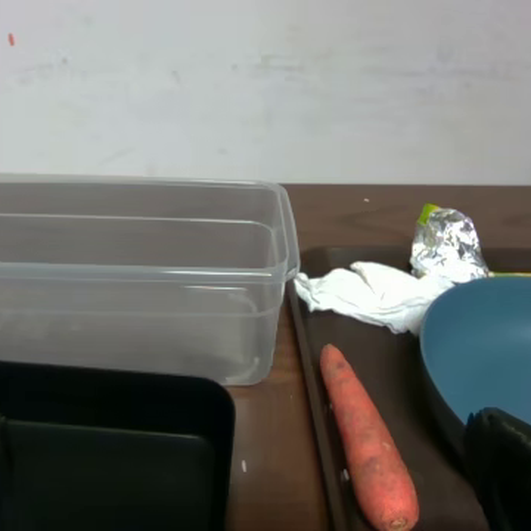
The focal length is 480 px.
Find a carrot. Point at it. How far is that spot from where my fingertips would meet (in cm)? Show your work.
Where the fingertips would meet: pixel (236, 435), depth ≈ 9.5 cm
Carrot: pixel (382, 486), depth ≈ 23.4 cm
Ahead = object depth - fingertip depth = 23.4 - 9.5 = 13.9 cm
Right of the fingertips ≈ 7.0 cm
Down from the fingertips ≈ 7.4 cm
Total distance = sqrt(ahead^2 + right^2 + down^2) = sqrt(13.9^2 + 7.0^2 + 7.4^2) = 17.2 cm
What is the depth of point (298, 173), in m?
0.614
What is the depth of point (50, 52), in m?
0.525
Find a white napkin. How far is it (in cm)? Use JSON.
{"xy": [373, 294], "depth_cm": 38.7}
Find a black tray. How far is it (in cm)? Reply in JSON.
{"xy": [121, 435], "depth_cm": 28.4}
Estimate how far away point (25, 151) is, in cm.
58.1
